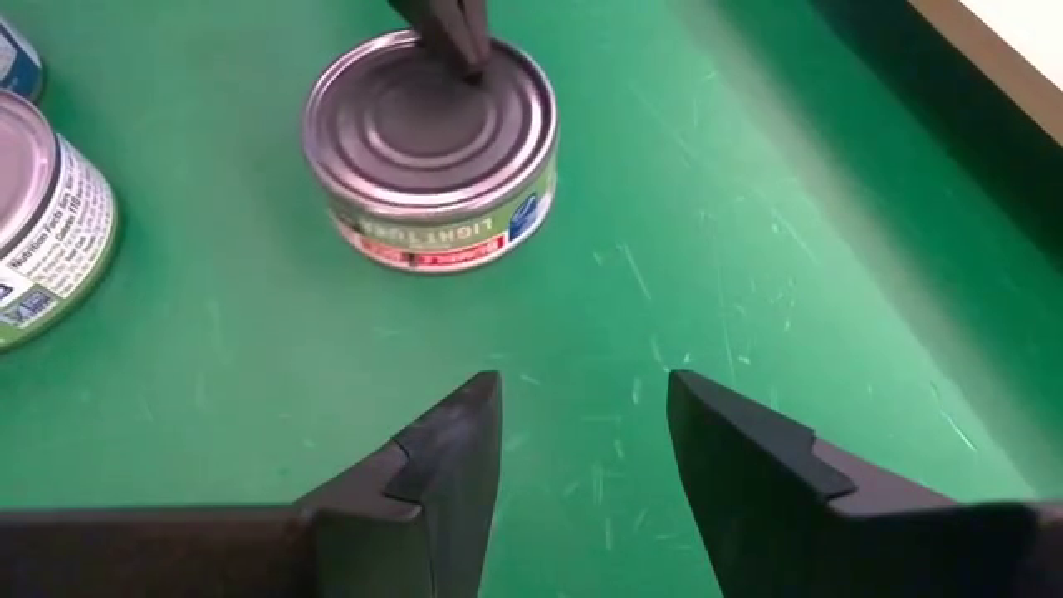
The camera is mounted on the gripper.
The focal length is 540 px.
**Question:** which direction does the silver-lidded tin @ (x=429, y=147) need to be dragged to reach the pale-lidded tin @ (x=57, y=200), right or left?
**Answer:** left

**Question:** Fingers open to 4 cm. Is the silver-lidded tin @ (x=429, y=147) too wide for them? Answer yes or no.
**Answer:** yes

